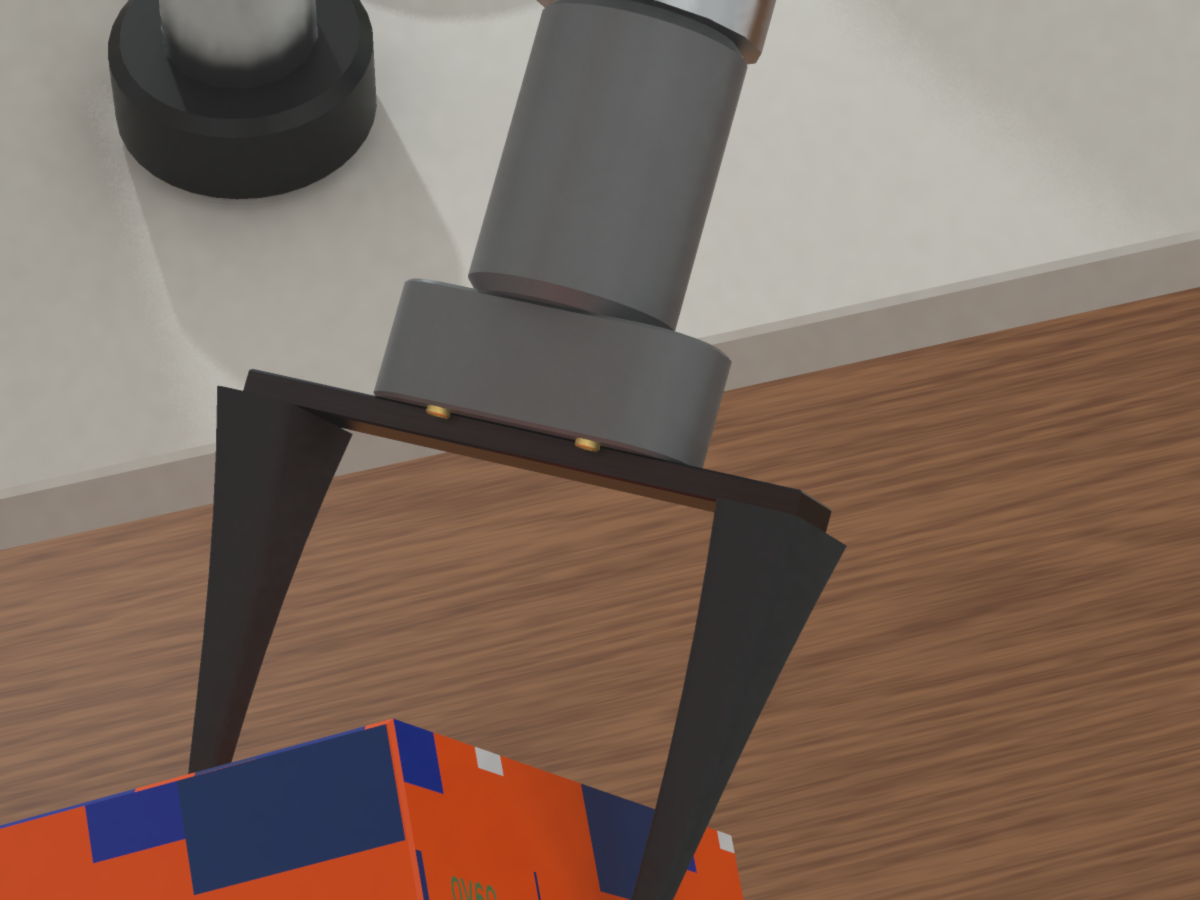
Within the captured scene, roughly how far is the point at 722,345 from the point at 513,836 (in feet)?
1.478

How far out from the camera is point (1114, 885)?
1807mm

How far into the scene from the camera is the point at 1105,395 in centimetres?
200.7

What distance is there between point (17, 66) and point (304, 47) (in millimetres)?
110

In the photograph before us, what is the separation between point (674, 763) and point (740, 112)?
0.495 metres

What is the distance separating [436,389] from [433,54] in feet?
1.542

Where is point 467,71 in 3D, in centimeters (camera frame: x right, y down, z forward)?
(-4.3, -12.2, 121.2)

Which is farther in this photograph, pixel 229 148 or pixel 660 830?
pixel 229 148

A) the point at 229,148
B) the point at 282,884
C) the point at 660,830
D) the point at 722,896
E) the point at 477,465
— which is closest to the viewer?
the point at 282,884

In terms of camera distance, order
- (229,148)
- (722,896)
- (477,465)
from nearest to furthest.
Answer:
(722,896) < (229,148) < (477,465)

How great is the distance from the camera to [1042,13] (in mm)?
1231

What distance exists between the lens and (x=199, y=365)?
113.0 cm

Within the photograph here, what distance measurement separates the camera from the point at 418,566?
1930 millimetres

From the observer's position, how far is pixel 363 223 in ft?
3.833

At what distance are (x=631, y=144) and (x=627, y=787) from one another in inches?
43.79

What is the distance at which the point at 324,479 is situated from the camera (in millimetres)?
793

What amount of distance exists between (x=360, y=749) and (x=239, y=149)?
0.511 meters

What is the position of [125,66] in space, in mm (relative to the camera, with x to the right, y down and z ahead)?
(-147, -118, 1162)

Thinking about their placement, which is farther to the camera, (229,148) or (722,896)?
(229,148)

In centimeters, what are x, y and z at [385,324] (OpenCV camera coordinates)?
(-6.5, -3.8, 114.1)

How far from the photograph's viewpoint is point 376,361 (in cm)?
113.2

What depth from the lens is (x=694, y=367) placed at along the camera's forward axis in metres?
0.749
